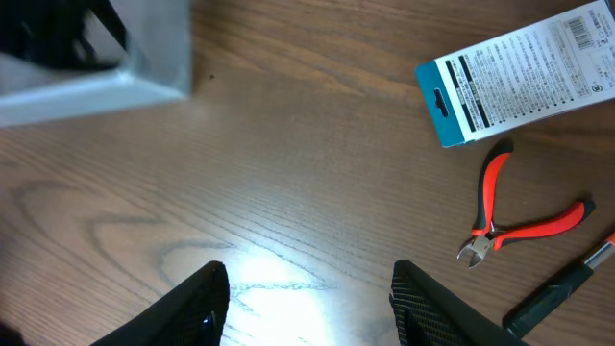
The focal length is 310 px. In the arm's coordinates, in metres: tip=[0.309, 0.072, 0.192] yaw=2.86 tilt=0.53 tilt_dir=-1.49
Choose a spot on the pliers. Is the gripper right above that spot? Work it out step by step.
Pliers: pixel (492, 236)
Where the gripper would land: (349, 223)
Error right in the image ~ 0.122 m
Error up in the image ~ -0.008 m
Image right, in the arm's axes = (cos(yaw), sin(yaw)) = (cos(2.86), sin(2.86)) = (-0.961, 0.278)
Image up, in the arm's axes = (-sin(yaw), cos(yaw)) = (-0.278, -0.961)
Move = error right * image right + error up * image up = 0.122 * (-0.961, 0.278) + (-0.008) * (-0.278, -0.961) = (-0.115, 0.042) m
New position = tip + move = (0.309, 0.072) + (-0.115, 0.042) = (0.194, 0.114) m
Distance to move = sqrt((-0.115)**2 + 0.042**2) = 0.122 m
Lined up (within 0.02 m)? 0.122 >= 0.02, so no
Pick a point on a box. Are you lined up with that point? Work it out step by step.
Box: pixel (536, 72)
Where the gripper would land: (349, 223)
Error right in the image ~ 0.150 m
Error up in the image ~ 0.125 m
Image right, in the arm's axes = (cos(yaw), sin(yaw)) = (cos(2.86), sin(2.86)) = (-0.961, 0.278)
Image up, in the arm's axes = (-sin(yaw), cos(yaw)) = (-0.278, -0.961)
Move = error right * image right + error up * image up = 0.150 * (-0.961, 0.278) + 0.125 * (-0.278, -0.961) = (-0.179, -0.078) m
New position = tip + move = (0.309, 0.072) + (-0.179, -0.078) = (0.130, -0.006) m
Distance to move = sqrt((-0.179)**2 + (-0.078)**2) = 0.195 m
Lined up (within 0.02 m)? 0.195 >= 0.02, so no
